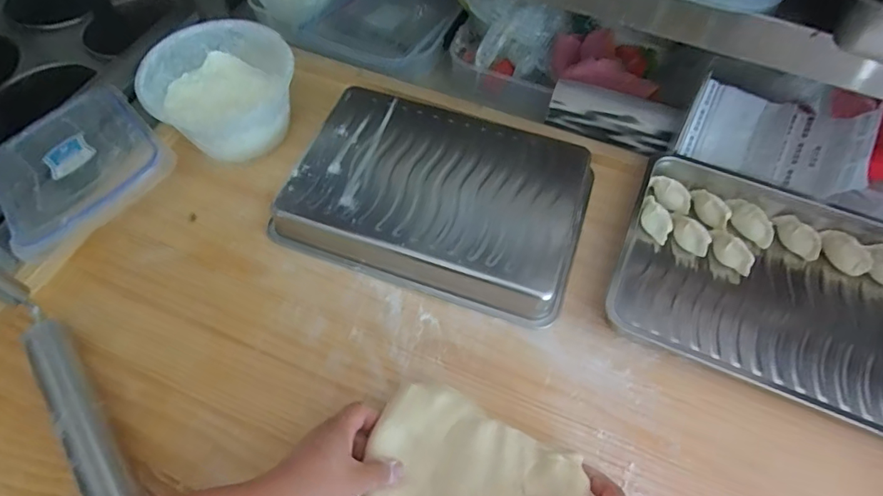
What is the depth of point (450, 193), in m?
0.51
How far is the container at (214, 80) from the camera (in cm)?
56.9
